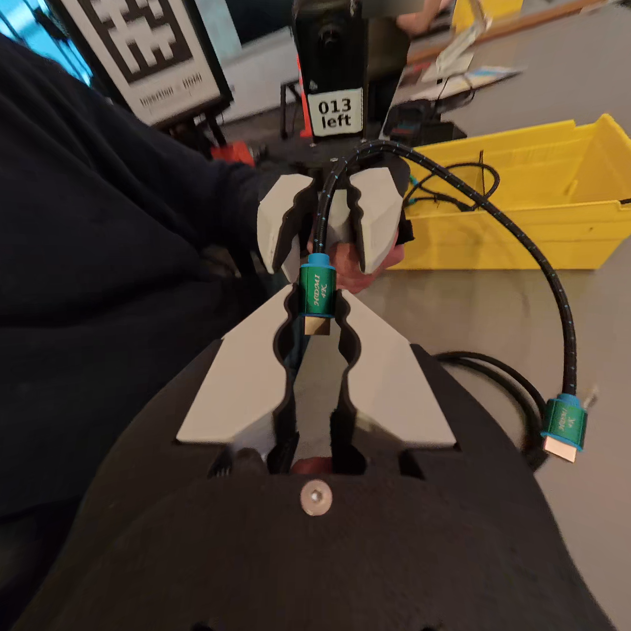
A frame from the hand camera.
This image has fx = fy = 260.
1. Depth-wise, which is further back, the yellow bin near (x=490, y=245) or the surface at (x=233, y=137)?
The more distant is the surface at (x=233, y=137).
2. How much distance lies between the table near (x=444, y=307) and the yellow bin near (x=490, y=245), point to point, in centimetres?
My estimate is 9.7 cm.
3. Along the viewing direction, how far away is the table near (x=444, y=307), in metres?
The table near (x=444, y=307) sits about 0.365 m away.
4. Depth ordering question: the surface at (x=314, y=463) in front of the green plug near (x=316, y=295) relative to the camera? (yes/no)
No.
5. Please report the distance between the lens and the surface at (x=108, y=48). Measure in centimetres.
Looks like 52.3 cm.
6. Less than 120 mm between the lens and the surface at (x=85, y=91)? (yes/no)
No.
